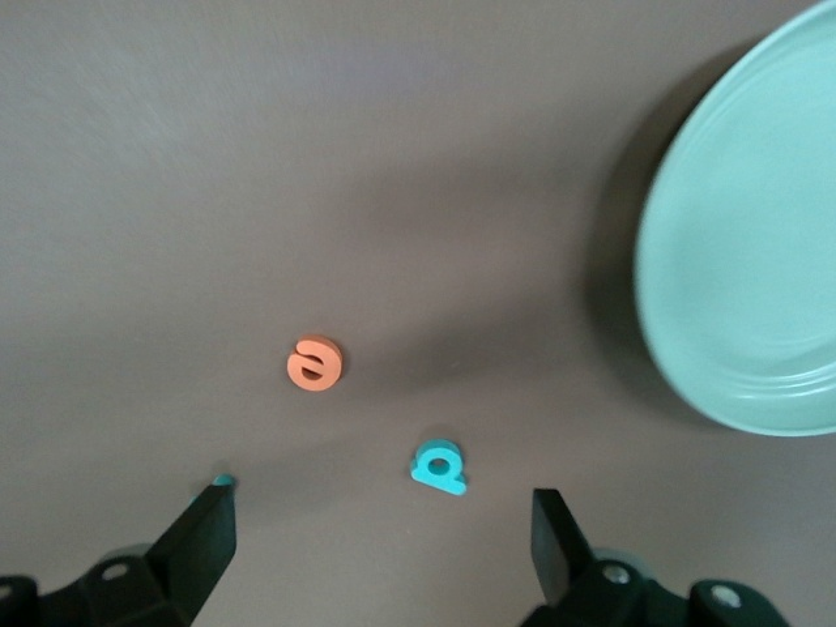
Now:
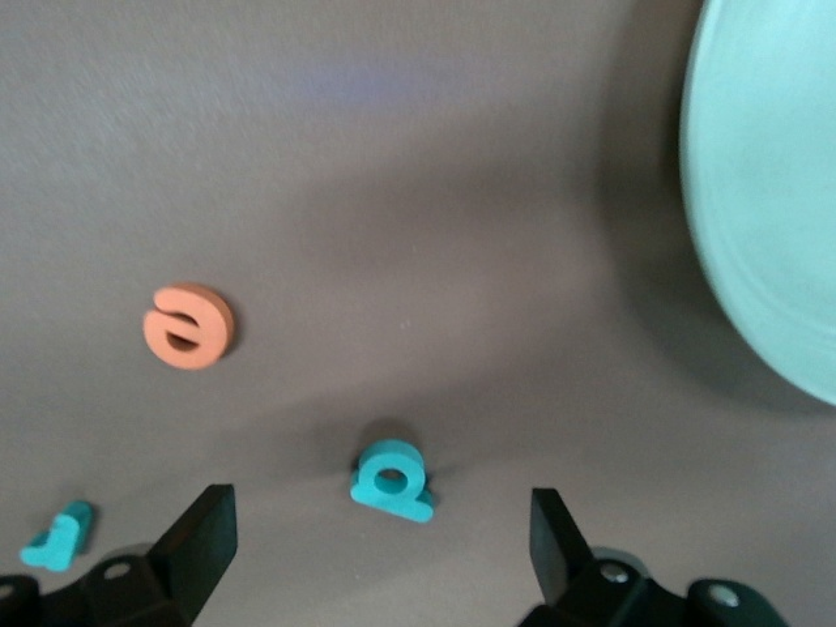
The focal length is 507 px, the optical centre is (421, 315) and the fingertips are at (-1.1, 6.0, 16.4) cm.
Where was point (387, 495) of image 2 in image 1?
[435, 476]
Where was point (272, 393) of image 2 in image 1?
[365, 406]
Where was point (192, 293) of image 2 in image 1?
[319, 342]
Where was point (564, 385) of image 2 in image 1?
[557, 405]
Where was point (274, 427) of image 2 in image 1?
[365, 428]
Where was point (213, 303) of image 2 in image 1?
[332, 349]
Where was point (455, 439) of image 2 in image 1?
[482, 438]
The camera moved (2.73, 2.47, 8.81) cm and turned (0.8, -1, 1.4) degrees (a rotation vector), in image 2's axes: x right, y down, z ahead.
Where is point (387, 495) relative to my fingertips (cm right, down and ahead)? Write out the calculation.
Match in image 1: (435, 476)
Lens distortion: small
Corrected for the turn = (435, 476) rotated by (-0.8, 1, -1.4) degrees = (448, 483)
Shift in x = 448 - 387 = 61 px
Pixels from centre = 448 - 421 = 27 px
Depth = (focal length · move right - pixels from centre · move ahead) / shift = (507 · 2.73 - 27 · 8.81) / 61 = (1384.11 - 237.87) / 61 = 1146.24 / 61 = 18.8 cm
Right of the camera = (x - centre x) · depth / focal length = (387 - 421) · 18.8 / 507 = -1.3 cm
Down from the camera = (y - centre y) · depth / focal length = (495 - 315) · 18.8 / 507 = 6.7 cm
From the fingertips = (right, down, depth) - fingertips = (-1.3, 6.7, 18.8) - (-1.1, 6.0, 16.4) = (-0.2, 0.7, 2.4) cm
If I closed now, would that point be between the fingertips? no
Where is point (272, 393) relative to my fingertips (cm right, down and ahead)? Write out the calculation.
Match in image 1: (365, 406)
Lens distortion: small
Corrected for the turn = (365, 406) rotated by (-0.8, 1, -1.4) degrees = (376, 414)
Shift in x = 376 - 272 = 104 px
Pixels from centre = 376 - 421 = -45 px
Depth = (focal length · move right - pixels from centre · move ahead) / shift = (507 · 2.73 - (-45) · 8.81) / 104 = (1384.11 - (-396.45)) / 104 = 1780.56 / 104 = 17.1 cm
Right of the camera = (x - centre x) · depth / focal length = (272 - 421) · 17.1 / 507 = -5.0 cm
Down from the camera = (y - centre y) · depth / focal length = (393 - 315) · 17.1 / 507 = 2.6 cm
From the fingertips = (right, down, depth) - fingertips = (-5.0, 2.6, 17.1) - (-1.1, 6.0, 16.4) = (-3.9, -3.4, 0.7) cm
If I closed now, would that point be between the fingertips? no
